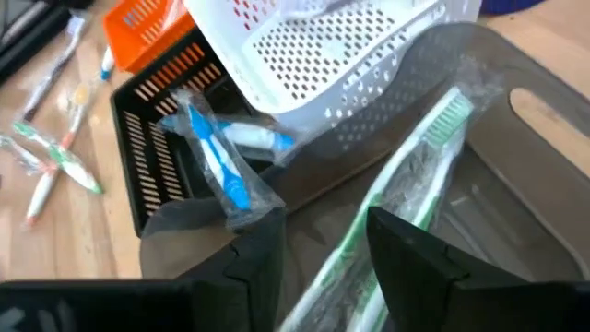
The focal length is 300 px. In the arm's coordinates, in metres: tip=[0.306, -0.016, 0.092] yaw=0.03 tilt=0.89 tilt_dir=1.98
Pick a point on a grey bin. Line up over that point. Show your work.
Grey bin: at (544, 184)
Spot straight below the gripper: (361, 244)
Offset right in the picture ≈ 0.089 m
Offset up in the picture ≈ 0.023 m
Picture right, in the arm's axes = (cos(yaw), sin(yaw)) = (cos(0.03), sin(0.03)) = (1.000, 0.030)
Picture up, in the arm's axes = (-sin(yaw), cos(yaw)) = (-0.030, 1.000)
Move = offset right × picture right + offset up × picture up = 0.089 × (1.000, 0.030) + 0.023 × (-0.030, 1.000) = (0.088, 0.026) m
Target = tip + move = (0.306, -0.016) + (0.088, 0.026) = (0.394, 0.010) m
Distance to move = √(0.088² + 0.026²) = 0.092 m
Already lined up (within 0.02 m)? 0.092 ≥ 0.02, so no
